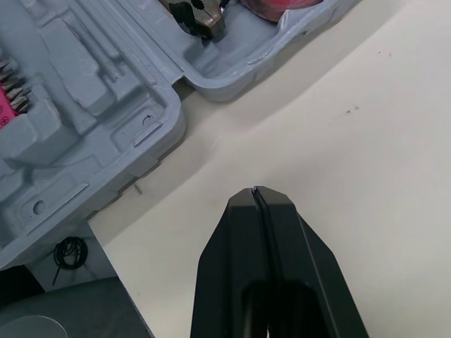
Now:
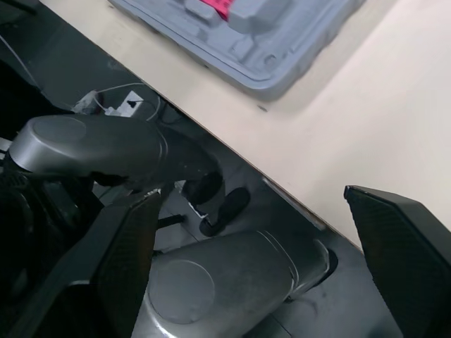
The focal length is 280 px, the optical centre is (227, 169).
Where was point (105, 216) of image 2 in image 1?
on the gripper
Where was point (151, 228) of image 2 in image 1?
on the gripper
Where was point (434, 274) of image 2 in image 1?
on the gripper
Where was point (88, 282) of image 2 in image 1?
on the gripper
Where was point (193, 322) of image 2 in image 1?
out of view
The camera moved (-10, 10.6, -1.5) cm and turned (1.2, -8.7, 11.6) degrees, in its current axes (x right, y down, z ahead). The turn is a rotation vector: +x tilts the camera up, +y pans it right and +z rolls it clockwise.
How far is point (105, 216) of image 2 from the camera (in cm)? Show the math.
In image 1: it moves with the camera, so can't triangulate
Estimated depth ≈ 7.2 cm
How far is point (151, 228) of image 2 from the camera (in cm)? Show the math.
In image 1: it moves with the camera, so can't triangulate
Estimated depth ≈ 9.2 cm
